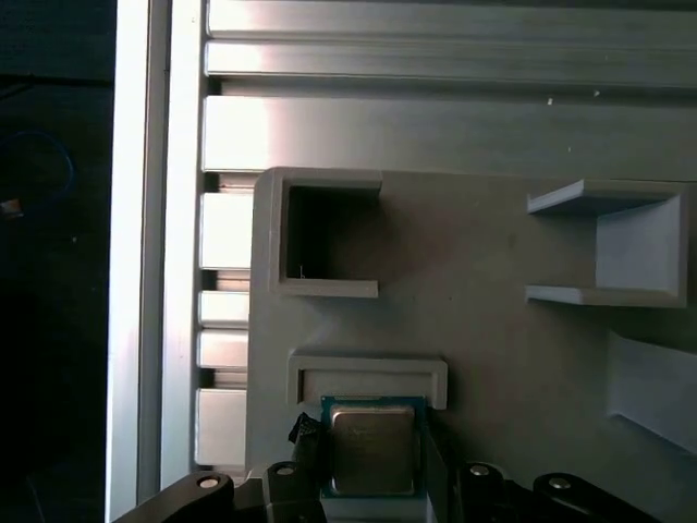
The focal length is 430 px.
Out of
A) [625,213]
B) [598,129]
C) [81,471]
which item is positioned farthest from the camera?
[81,471]

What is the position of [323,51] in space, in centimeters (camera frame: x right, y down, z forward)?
(-1.0, -8.8, 17.5)

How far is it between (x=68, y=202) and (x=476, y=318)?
1.150 meters

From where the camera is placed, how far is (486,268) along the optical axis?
0.553ft

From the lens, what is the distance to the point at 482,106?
17.5 centimetres

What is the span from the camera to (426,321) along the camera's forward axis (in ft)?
0.553

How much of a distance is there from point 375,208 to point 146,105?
103 mm

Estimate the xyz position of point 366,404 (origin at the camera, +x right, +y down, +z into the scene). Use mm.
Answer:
(6, 48, 150)

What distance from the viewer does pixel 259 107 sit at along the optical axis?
17.5cm

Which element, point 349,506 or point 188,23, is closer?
point 349,506

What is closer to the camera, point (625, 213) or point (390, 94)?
point (625, 213)

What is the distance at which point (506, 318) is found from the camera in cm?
16.8

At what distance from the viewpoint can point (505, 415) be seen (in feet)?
0.553

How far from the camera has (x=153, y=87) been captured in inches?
6.93

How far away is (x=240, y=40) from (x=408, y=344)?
0.141 metres

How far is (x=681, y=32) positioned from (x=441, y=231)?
13.0cm

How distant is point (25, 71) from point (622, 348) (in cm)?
134.4

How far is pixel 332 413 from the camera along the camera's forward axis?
0.147m

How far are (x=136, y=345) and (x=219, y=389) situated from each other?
3.8 centimetres

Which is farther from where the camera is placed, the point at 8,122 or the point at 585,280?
the point at 8,122

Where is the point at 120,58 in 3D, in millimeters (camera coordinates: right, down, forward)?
(-94, -86, 175)

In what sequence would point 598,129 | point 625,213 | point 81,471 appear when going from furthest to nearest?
point 81,471 > point 598,129 > point 625,213

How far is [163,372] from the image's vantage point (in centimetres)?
17.6
